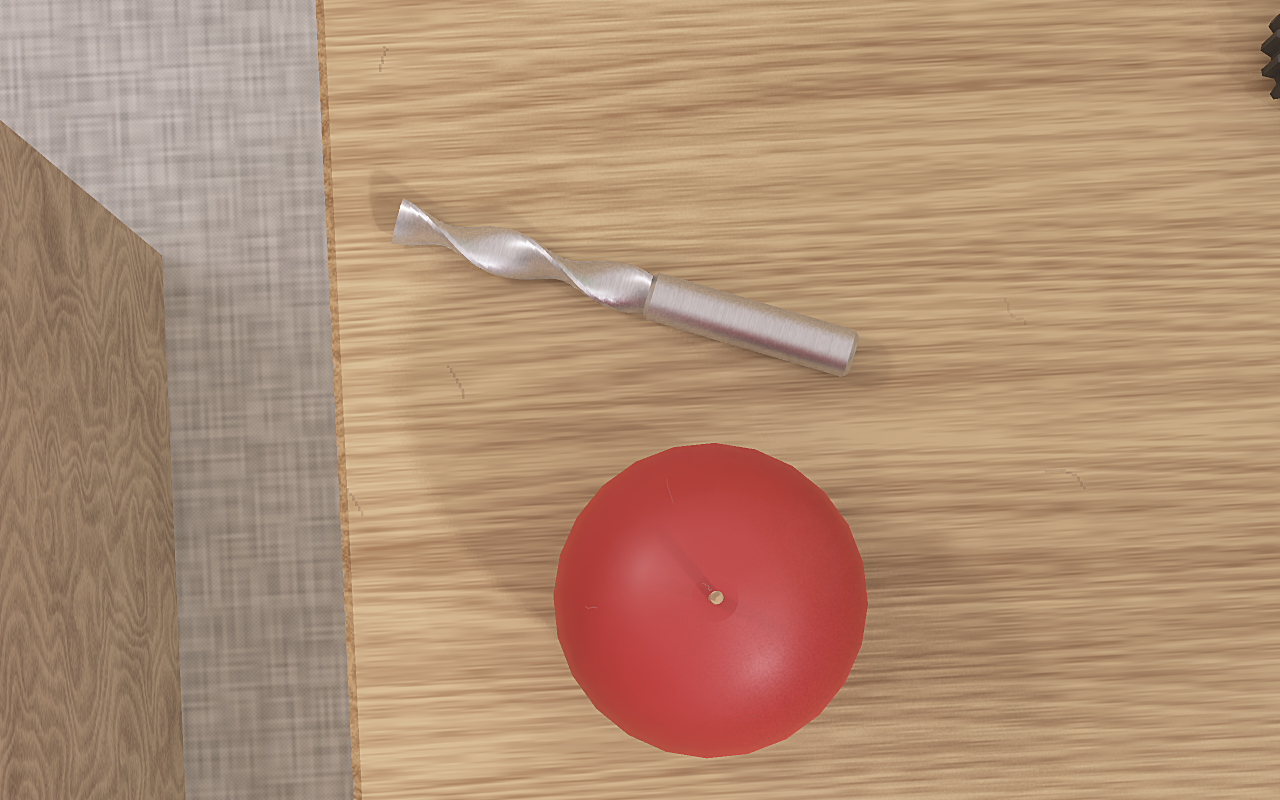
### At what distance from the camera does point 40,42 appear?
1.563 meters

### Tell me the distance between point 188,694 and point 684,750.
1.002 meters

### From this vantage point, how far off is point 551,58?
0.618 meters

### Estimate the camera's range to point 1096,378.
0.613 meters

### does point 684,750 sit further than 0.3 meters away from the lens
yep

### How far are point 1096,378 and point 862,618 from each other?
0.083 meters

